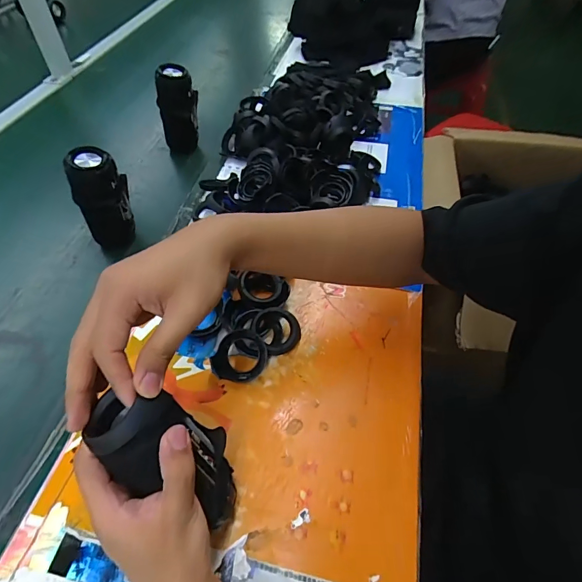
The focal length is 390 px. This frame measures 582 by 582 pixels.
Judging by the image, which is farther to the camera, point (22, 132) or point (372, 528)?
point (22, 132)

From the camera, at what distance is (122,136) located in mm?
1110

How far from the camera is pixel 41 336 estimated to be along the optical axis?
1.708 feet

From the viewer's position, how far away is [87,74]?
0.970m

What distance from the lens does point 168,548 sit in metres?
0.275

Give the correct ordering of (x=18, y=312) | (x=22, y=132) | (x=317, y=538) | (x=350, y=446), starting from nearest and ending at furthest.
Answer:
(x=317, y=538) < (x=350, y=446) < (x=18, y=312) < (x=22, y=132)

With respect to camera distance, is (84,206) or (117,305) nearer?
(117,305)

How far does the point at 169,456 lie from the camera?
0.903ft

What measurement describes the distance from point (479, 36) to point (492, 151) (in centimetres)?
106.5

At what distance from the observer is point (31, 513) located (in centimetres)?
37.5

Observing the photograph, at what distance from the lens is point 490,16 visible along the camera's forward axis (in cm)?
158.5

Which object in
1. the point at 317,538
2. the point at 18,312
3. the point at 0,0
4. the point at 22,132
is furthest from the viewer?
the point at 0,0

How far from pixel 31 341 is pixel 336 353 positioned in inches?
15.94

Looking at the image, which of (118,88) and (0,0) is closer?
(118,88)

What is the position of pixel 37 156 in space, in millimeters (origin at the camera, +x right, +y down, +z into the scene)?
(-700, -371, 1063)

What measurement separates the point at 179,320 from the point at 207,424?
19.2 centimetres

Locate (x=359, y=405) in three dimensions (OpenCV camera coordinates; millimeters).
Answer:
(80, 134, 452)

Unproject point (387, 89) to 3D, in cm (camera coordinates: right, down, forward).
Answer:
(22.7, -47.5, 91.9)

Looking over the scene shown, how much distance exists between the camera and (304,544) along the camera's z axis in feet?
1.193

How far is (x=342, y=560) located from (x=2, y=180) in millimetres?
1239

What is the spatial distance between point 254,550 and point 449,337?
72.2 cm

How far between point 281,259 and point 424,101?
742mm

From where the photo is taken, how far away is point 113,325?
0.886 feet
